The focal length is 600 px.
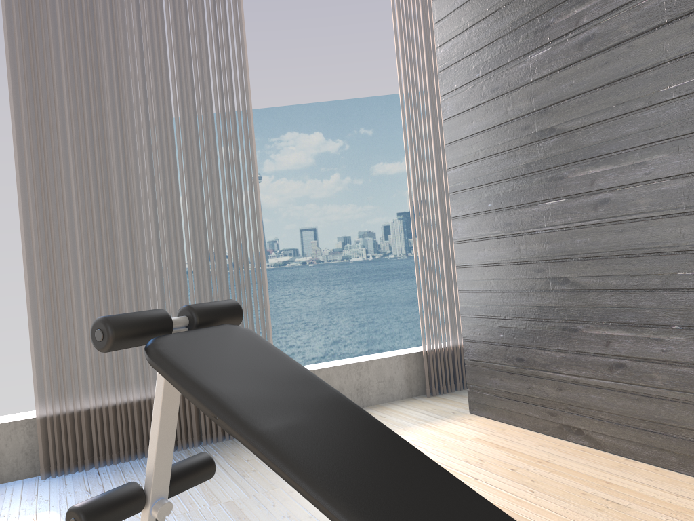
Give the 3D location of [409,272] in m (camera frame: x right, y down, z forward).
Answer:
(3.32, 0.64, 32.20)

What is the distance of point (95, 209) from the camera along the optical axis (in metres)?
2.78

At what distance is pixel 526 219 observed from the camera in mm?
2629

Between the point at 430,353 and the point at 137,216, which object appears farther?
the point at 430,353

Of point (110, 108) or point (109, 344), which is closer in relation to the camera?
point (109, 344)

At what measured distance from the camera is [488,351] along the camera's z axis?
2.93 meters

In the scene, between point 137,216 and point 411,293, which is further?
point 411,293

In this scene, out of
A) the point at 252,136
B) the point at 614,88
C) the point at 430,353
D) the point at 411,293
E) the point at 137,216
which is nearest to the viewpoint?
the point at 614,88

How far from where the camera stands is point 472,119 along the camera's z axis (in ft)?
9.52

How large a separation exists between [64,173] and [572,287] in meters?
2.27

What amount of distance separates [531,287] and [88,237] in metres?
2.01

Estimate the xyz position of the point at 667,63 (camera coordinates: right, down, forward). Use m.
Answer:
(1.07, -0.66, 2.00)

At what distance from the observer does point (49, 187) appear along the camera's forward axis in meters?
2.70

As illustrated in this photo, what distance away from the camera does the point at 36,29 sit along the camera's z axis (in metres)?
2.71

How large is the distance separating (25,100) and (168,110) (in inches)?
24.4

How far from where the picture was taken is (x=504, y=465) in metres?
2.30

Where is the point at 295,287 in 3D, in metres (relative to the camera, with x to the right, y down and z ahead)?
(-2.77, 1.45, 32.57)

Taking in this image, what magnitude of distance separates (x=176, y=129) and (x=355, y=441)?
7.04 feet

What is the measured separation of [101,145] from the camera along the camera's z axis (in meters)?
2.81

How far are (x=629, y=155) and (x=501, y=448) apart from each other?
126cm

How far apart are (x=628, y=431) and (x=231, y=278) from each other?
1903 millimetres

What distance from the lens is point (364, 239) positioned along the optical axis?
3234cm

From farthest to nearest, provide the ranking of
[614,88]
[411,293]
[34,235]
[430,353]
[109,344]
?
[411,293], [430,353], [34,235], [614,88], [109,344]
